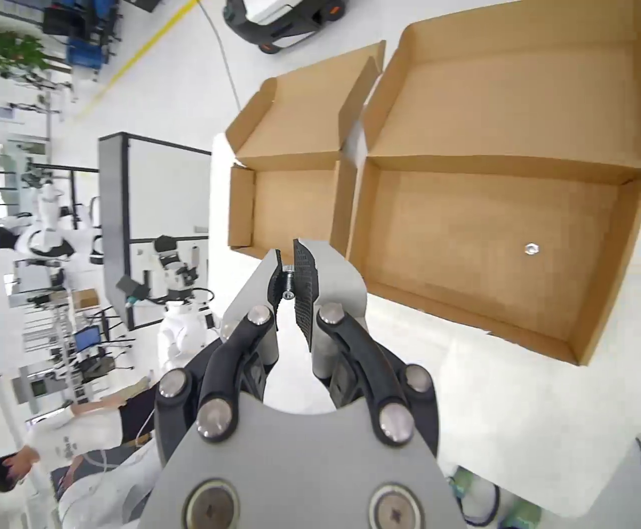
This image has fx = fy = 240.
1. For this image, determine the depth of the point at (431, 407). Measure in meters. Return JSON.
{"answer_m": 0.064}
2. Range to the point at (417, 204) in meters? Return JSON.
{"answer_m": 0.391}
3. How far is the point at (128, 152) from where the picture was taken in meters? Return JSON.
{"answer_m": 0.739}
